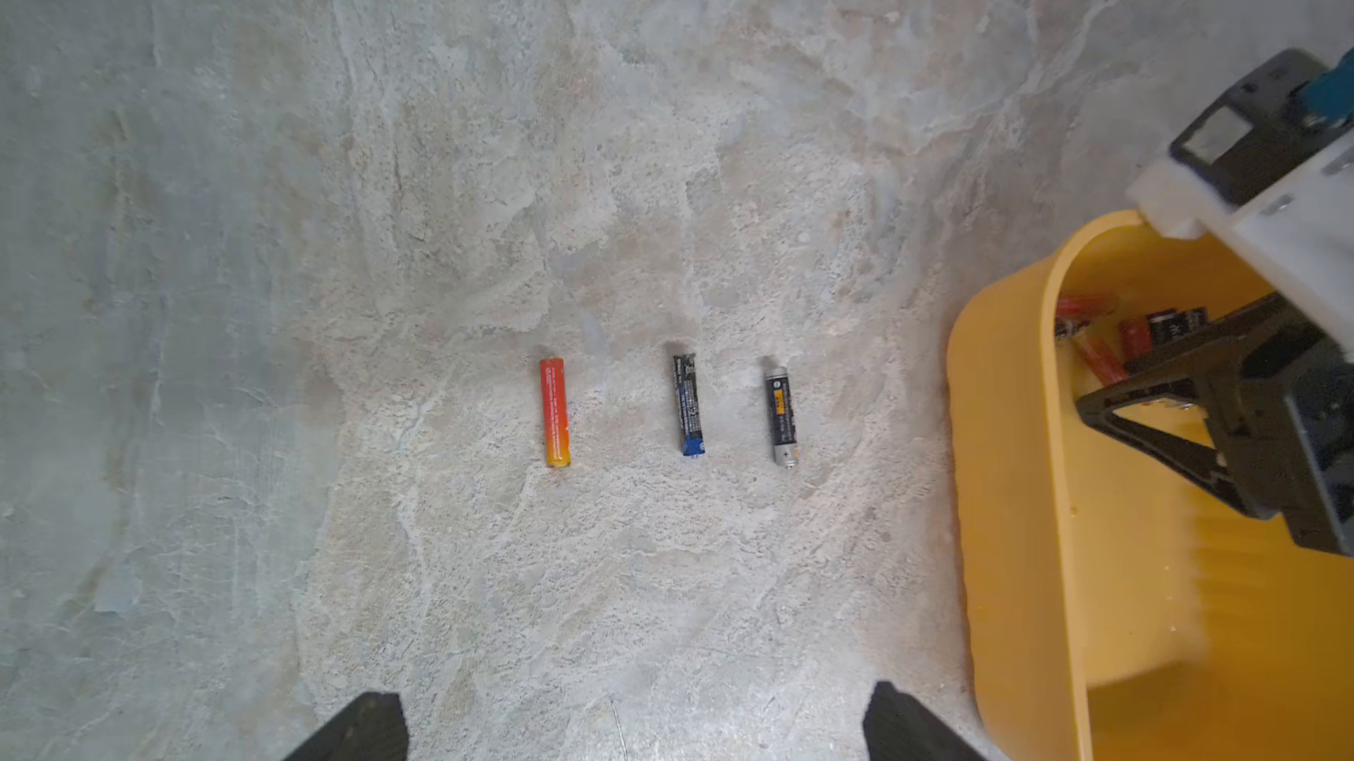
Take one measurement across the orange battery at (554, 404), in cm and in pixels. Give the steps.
True size ≈ 4.1 cm
Edges: (551, 359), (559, 466)
Size in the image = sqrt((559 - 551)^2 + (466 - 359)^2) = 107 px
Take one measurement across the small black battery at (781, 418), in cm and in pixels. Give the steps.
True size ≈ 4.2 cm
Edges: (776, 369), (787, 467)
Size in the image = sqrt((787 - 776)^2 + (467 - 369)^2) = 99 px
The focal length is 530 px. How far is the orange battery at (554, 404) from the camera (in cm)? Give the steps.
Distance = focal length * true size / size in the image = 530 * 4.1 / 107 = 20.3 cm
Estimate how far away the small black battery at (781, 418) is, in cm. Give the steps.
Distance = focal length * true size / size in the image = 530 * 4.2 / 99 = 22.5 cm
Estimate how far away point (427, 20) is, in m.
0.223
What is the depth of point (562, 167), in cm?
23.1
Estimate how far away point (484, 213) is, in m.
0.224
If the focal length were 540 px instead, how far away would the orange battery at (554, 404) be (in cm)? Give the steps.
Distance = focal length * true size / size in the image = 540 * 4.1 / 107 = 20.7 cm
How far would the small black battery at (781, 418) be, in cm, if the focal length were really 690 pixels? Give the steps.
Distance = focal length * true size / size in the image = 690 * 4.2 / 99 = 29.3 cm
